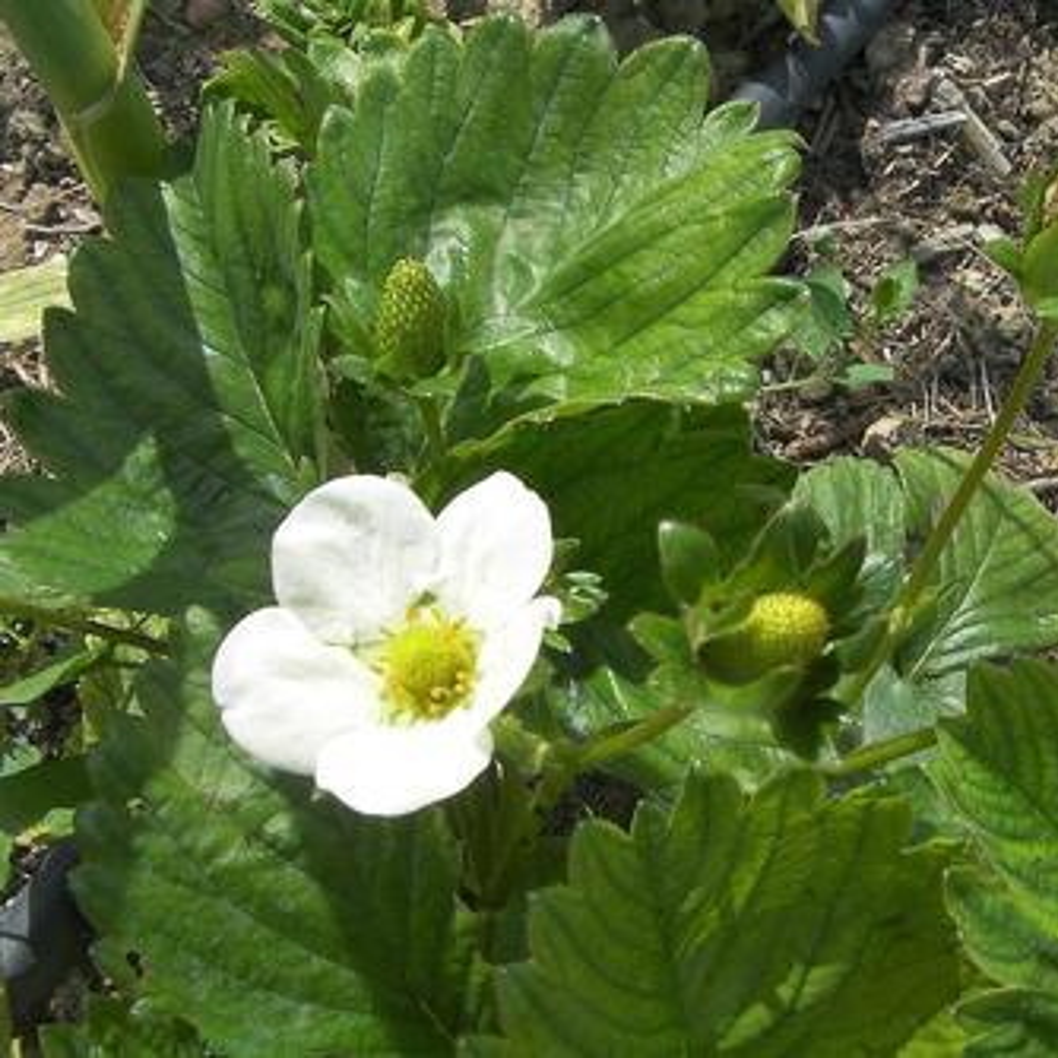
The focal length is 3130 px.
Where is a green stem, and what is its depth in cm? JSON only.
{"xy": [961, 505], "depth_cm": 32.3}
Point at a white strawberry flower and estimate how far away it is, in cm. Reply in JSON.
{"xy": [391, 638], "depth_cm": 30.1}
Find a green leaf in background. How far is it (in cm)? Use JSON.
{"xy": [565, 210], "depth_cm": 35.0}
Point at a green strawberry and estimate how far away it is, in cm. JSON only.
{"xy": [410, 321], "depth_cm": 31.7}
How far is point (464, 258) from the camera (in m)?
0.346
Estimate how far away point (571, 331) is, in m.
0.344
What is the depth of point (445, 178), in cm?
34.7
